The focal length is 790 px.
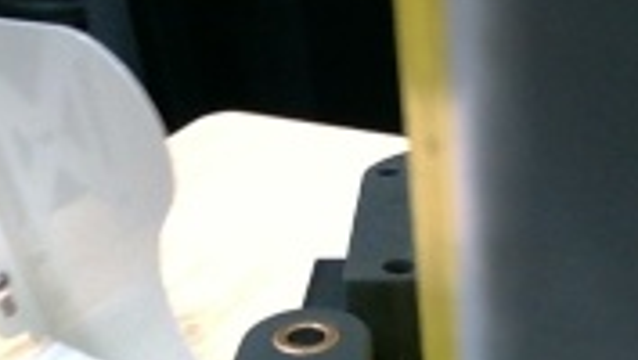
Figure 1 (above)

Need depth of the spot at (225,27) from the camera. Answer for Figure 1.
I'd say 143.9 cm.

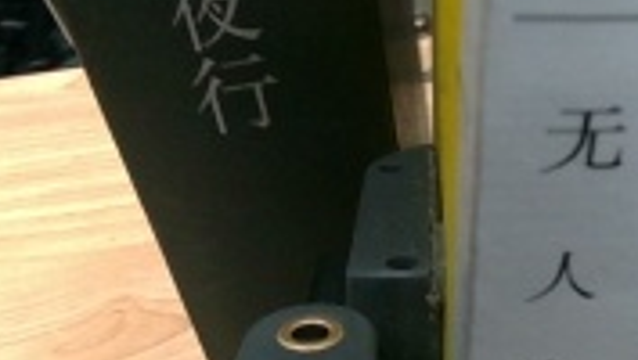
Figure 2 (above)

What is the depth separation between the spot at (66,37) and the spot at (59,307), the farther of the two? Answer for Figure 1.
Looks like 10.8 cm.

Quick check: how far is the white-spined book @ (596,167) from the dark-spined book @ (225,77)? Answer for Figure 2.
The distance is about 5.9 cm.

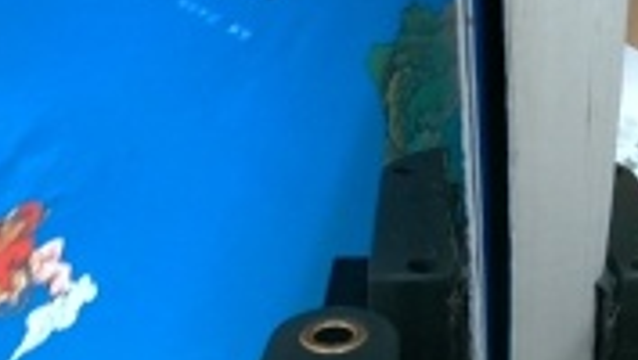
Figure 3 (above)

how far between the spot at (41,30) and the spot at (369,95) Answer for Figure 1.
About 107.4 cm, straight-line.

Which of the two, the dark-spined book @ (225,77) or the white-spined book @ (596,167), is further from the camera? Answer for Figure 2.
Farther: the dark-spined book

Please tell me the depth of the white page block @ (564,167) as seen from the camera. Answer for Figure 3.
Somewhere near 7.3 cm.

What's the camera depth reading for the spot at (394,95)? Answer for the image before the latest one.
Maybe 10.5 cm.

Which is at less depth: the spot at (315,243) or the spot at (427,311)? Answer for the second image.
That's the spot at (427,311).

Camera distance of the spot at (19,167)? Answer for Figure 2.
The spot at (19,167) sits about 31.6 cm away.

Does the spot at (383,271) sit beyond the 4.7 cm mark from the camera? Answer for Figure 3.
Yes.

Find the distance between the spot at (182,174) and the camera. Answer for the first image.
Depth: 57.7 cm.

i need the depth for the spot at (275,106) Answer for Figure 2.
It's about 10.4 cm away.

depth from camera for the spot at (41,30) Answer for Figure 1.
29.3 cm, roughly.

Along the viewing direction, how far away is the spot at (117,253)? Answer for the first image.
The camera is 33.7 cm from the spot at (117,253).

